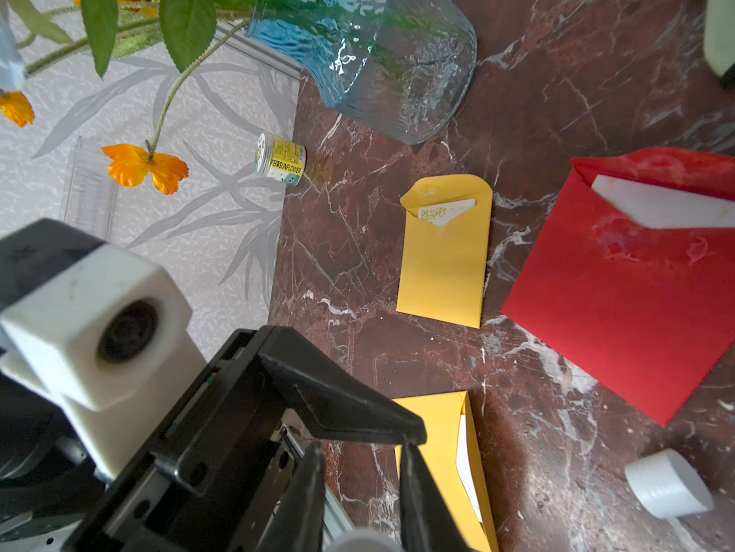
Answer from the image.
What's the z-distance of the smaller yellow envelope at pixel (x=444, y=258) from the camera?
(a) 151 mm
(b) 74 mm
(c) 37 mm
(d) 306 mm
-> (d)
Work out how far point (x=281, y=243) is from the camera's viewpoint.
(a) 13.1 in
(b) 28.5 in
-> (b)
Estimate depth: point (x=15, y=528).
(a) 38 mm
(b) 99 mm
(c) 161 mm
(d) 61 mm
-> (c)
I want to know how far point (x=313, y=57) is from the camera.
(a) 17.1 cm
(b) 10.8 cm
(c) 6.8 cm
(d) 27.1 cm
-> (d)
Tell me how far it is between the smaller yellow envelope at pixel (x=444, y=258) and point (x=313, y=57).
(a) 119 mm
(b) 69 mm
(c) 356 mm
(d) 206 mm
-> (d)
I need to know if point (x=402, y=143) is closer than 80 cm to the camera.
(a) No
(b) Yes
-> (b)
